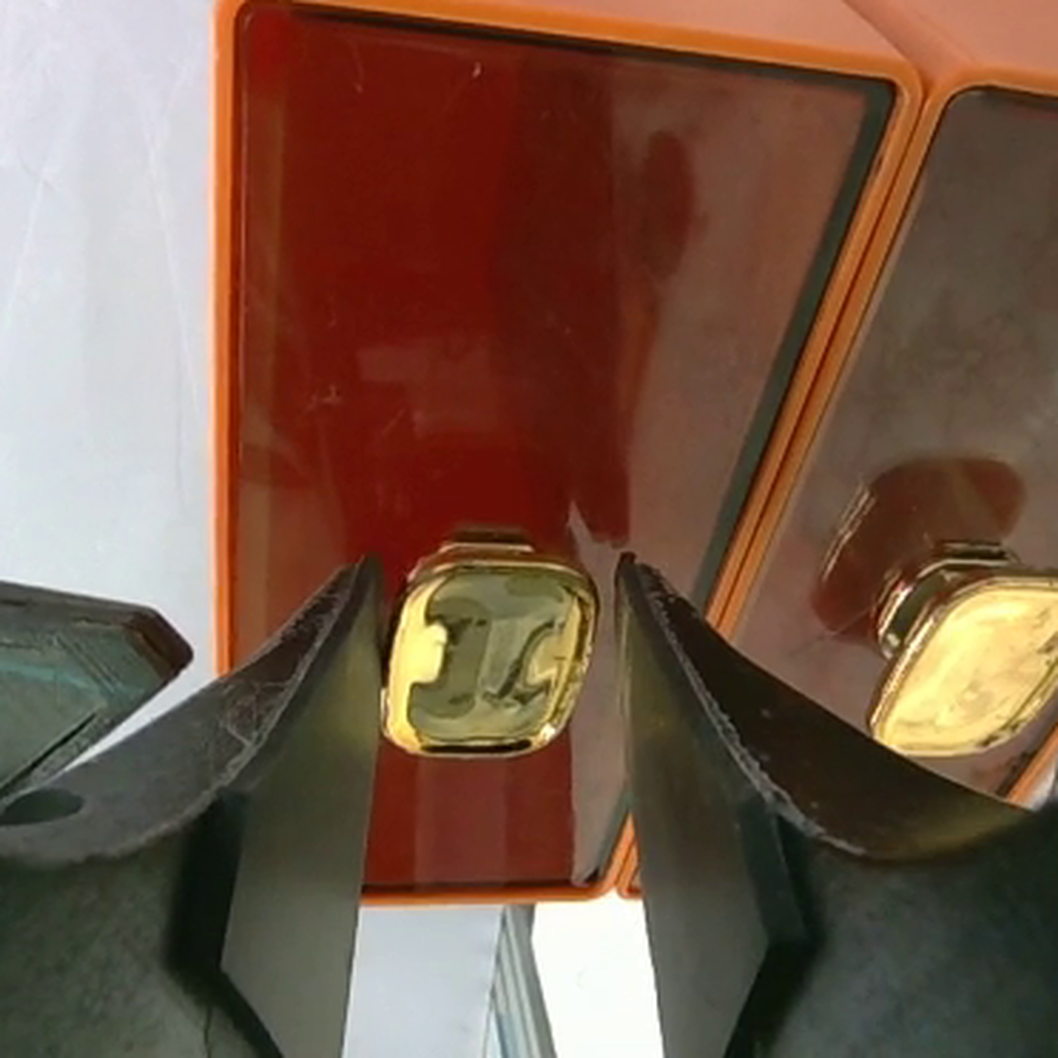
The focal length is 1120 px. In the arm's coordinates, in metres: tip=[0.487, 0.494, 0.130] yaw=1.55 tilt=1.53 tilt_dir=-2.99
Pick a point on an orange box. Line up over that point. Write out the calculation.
Orange box: at (556, 129)
Going straight down, the gripper lands at: (569, 590)
Gap right in the picture: about 0.056 m
Gap up in the picture: about 0.026 m
Picture right, in the arm's axes = (cos(yaw), sin(yaw)) = (cos(1.55), sin(1.55)) = (0.021, 1.000)
Picture up, in the arm's axes = (-sin(yaw), cos(yaw)) = (-1.000, 0.021)
Move = gap right * picture right + gap up * picture up = 0.056 * (0.021, 1.000) + 0.026 * (-1.000, 0.021) = (-0.025, 0.057) m
New position = tip + move = (0.487, 0.494) + (-0.025, 0.057) = (0.462, 0.551) m
Distance to move = sqrt((-0.025)^2 + 0.057^2) = 0.062 m
Lined up before moving (within 0.02 m)? 0.062 >= 0.02, so no
